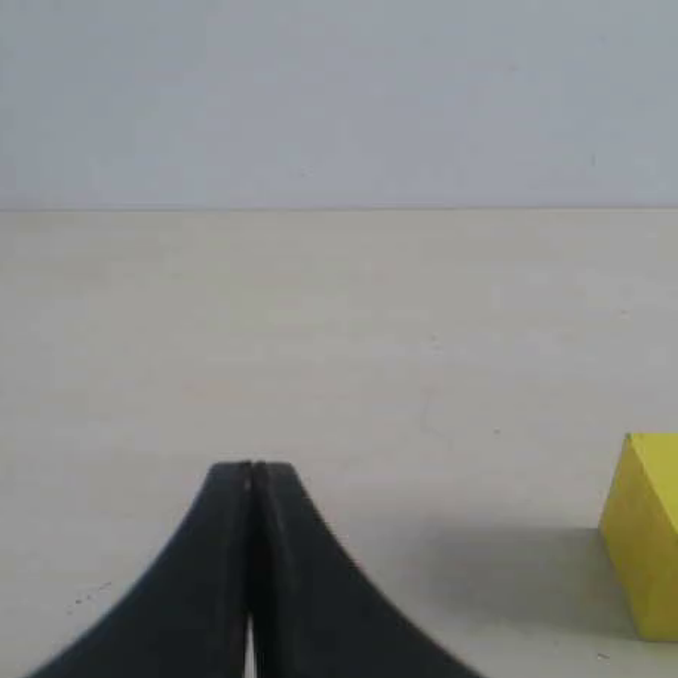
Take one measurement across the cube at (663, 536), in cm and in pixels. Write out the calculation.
Real size ~ 8.2 cm
Edge pixels: (663, 433), (663, 640)
Apparent size = 640 - 433 = 207 px
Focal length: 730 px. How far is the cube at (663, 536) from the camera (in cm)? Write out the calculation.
Depth = focal length * real size / apparent size = 730 * 8.2 / 207 = 28.9 cm
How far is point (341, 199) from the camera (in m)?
0.667
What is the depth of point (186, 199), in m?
0.681
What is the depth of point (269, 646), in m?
0.084
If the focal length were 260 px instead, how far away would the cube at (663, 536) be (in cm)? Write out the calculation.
Depth = focal length * real size / apparent size = 260 * 8.2 / 207 = 10.3 cm
